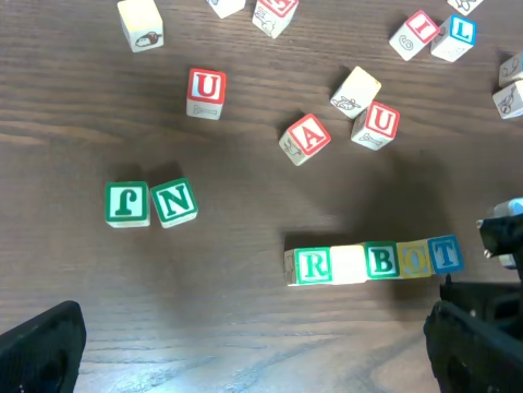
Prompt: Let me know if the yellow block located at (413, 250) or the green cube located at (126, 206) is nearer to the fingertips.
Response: the green cube

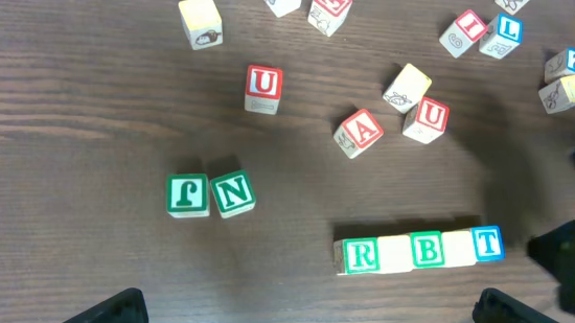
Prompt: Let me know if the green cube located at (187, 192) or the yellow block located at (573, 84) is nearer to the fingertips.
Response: the green cube

